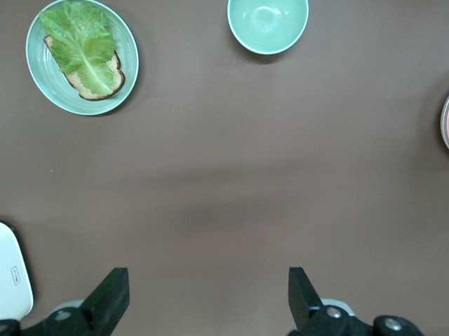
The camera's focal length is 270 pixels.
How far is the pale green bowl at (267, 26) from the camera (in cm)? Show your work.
Actual span ~ 12.6 cm
Opposite edges: (230, 27), (304, 27)
Apparent span = 304 - 230 = 74 px
Distance = focal length * actual span / apparent span = 270 * 12.6 / 74 = 46.0 cm
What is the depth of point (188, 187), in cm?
56.0
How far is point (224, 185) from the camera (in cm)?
56.1
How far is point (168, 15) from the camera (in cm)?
49.6
